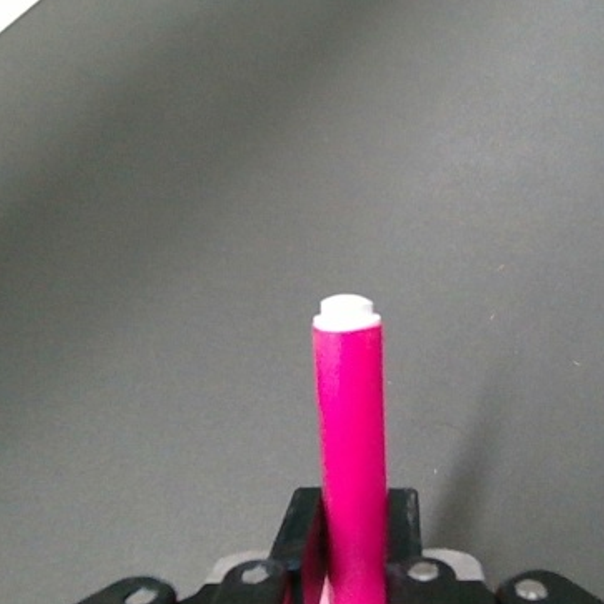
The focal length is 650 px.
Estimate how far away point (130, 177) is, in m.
0.351
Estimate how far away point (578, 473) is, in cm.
26.8
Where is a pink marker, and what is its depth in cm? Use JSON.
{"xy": [346, 328], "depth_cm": 14.8}
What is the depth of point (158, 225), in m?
0.335
